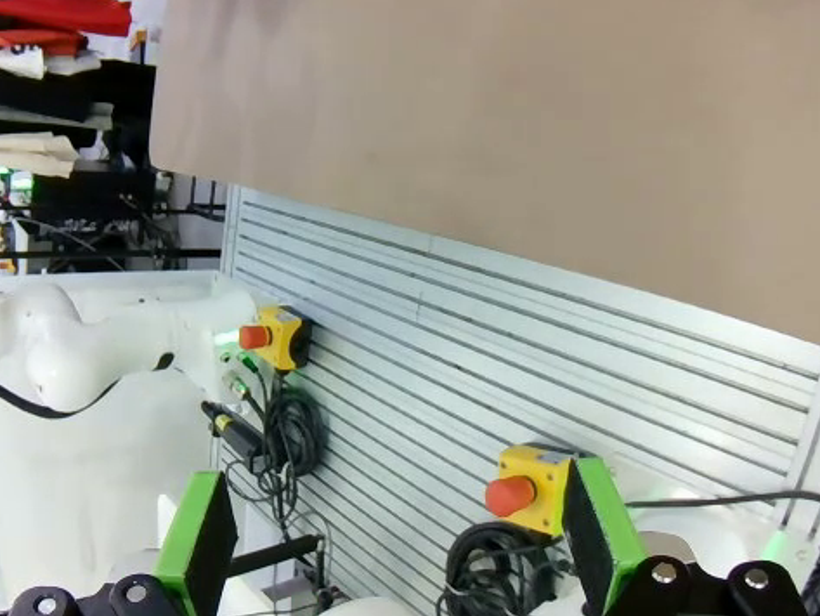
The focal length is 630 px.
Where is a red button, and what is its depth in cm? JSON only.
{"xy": [510, 495], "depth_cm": 58.6}
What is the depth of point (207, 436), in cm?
228.5
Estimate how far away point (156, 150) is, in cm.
105.2
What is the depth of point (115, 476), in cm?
206.2
